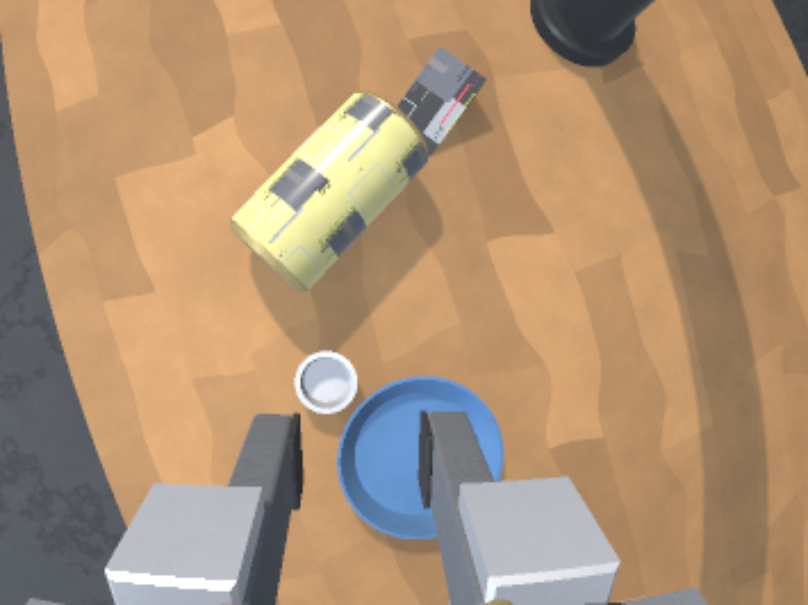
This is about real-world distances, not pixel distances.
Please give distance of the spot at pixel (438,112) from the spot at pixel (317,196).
0.124 m

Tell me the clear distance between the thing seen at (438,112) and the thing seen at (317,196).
0.009 m

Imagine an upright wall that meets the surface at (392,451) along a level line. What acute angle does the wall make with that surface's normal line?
0°

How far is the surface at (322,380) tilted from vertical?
90°

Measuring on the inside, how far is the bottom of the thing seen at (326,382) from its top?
0.017 m

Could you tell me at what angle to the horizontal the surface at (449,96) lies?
27°

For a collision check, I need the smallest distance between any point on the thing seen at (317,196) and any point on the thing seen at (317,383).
0.040 m

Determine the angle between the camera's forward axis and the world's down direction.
9°

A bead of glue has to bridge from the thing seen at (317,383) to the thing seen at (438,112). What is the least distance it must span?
0.153 m

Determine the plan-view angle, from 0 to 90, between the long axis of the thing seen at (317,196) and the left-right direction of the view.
48°

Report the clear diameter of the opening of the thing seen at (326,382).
0.033 m

